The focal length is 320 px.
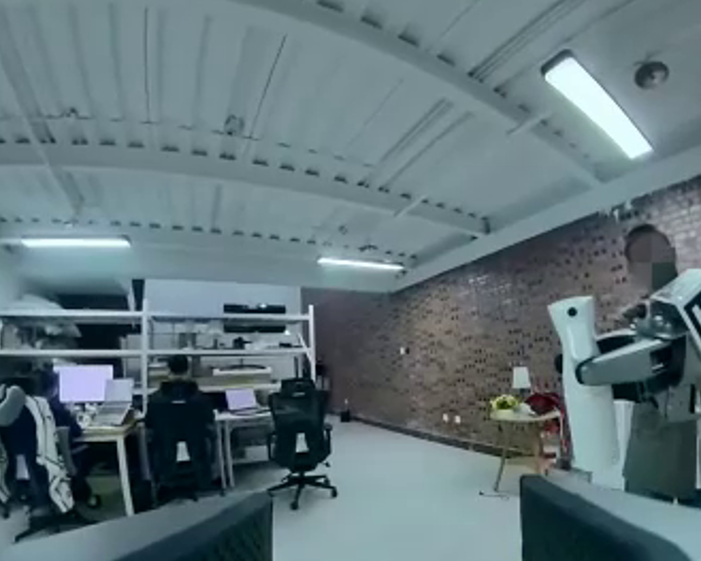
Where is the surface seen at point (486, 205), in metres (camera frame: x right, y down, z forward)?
(1.458, -0.846, 3.316)

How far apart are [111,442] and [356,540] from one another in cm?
258.0

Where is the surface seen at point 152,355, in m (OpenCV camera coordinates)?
(-2.028, 0.697, 3.002)

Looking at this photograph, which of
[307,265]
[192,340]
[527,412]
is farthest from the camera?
[307,265]

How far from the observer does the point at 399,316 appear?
16.072ft

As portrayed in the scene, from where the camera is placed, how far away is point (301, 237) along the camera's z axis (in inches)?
157.41

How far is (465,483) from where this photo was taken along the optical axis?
2.400m

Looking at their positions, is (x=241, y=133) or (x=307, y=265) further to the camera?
(x=307, y=265)

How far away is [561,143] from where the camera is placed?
7.004 feet

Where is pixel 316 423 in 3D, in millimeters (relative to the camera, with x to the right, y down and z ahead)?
(-300, 1161, 2476)

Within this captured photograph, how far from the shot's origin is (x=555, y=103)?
1.710m

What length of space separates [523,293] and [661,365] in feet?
10.420

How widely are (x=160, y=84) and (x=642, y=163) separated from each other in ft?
11.689

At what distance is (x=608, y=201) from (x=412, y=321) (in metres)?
2.962

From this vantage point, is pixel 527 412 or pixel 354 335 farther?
pixel 354 335

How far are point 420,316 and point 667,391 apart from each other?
4.288m

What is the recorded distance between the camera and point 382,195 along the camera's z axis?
120.12 inches

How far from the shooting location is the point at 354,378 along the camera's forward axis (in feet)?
19.318

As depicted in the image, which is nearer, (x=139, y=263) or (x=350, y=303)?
(x=139, y=263)

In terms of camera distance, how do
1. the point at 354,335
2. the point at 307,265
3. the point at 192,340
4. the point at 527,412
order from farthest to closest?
the point at 354,335 > the point at 307,265 > the point at 192,340 > the point at 527,412

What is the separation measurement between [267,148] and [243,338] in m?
2.193

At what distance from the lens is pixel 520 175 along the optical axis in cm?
274.2

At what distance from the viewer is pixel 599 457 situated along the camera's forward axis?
24.4cm
